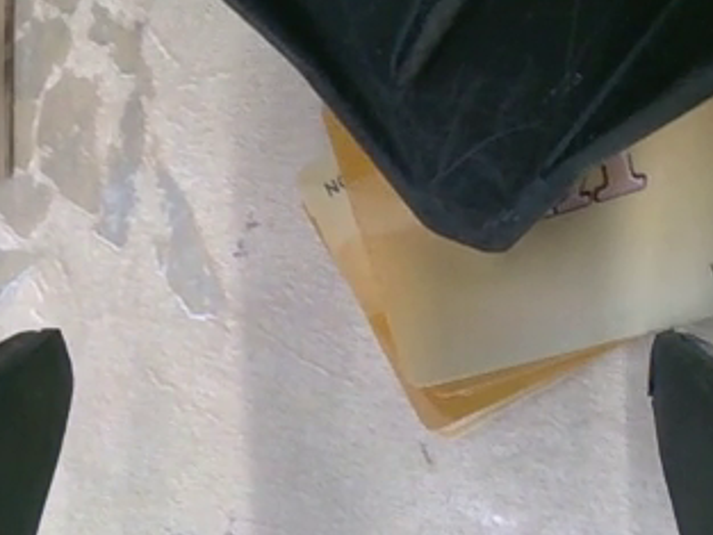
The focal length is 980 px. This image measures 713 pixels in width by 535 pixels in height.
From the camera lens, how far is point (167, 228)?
21.0cm

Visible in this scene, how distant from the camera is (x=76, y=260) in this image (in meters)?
0.22

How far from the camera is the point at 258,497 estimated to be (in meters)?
0.21

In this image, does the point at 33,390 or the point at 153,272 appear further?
the point at 153,272

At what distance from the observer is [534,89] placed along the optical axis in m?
0.10

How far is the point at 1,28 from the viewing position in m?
0.22

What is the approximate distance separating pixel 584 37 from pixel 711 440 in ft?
0.18

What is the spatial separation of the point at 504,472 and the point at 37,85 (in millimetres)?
132

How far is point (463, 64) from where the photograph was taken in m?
0.10

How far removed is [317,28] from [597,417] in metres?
0.10

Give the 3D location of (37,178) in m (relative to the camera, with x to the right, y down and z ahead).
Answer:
(-0.072, -0.021, 0.225)

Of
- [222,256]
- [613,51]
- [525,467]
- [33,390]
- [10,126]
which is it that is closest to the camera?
[613,51]

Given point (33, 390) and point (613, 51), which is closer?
point (613, 51)

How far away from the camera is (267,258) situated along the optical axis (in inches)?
7.86

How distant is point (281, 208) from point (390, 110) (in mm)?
87

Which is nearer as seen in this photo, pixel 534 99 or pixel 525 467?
pixel 534 99

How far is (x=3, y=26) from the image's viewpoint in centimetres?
21.9

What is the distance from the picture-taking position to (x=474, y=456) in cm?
18.5

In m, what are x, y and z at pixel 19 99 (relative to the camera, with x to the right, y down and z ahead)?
(-0.076, -0.039, 0.224)

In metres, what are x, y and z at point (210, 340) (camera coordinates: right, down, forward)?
(-0.030, 0.015, 0.210)

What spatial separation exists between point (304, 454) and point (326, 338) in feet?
0.08

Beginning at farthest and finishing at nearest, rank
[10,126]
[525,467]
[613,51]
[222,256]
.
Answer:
[10,126] > [222,256] > [525,467] > [613,51]

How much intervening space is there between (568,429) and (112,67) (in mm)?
120
